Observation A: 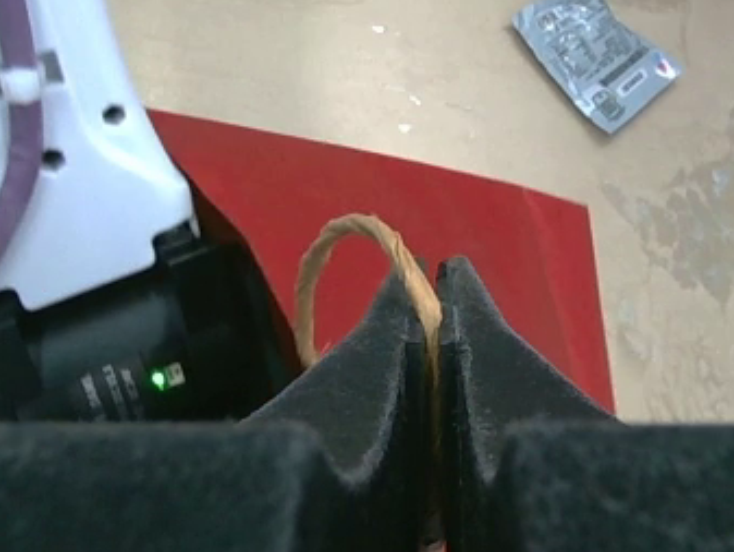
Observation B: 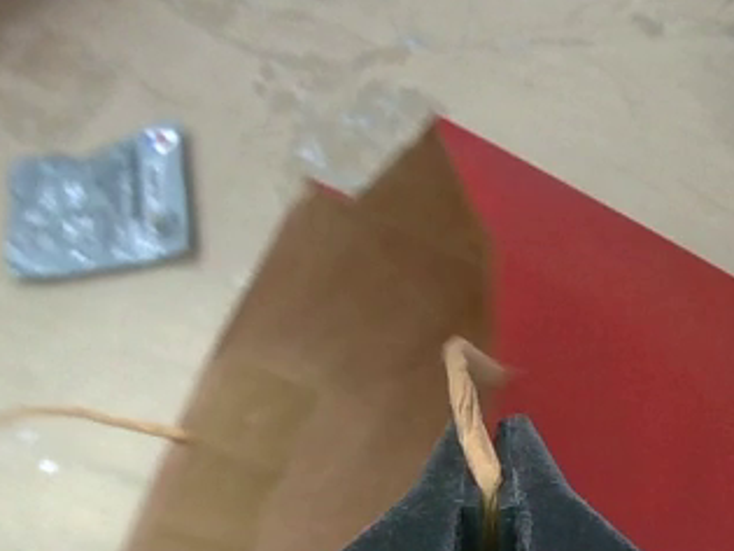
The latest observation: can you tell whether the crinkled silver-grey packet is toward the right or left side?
Left

